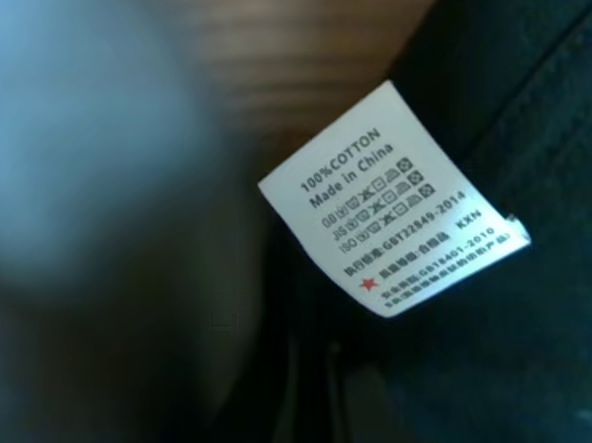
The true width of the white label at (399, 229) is 3.1 cm.
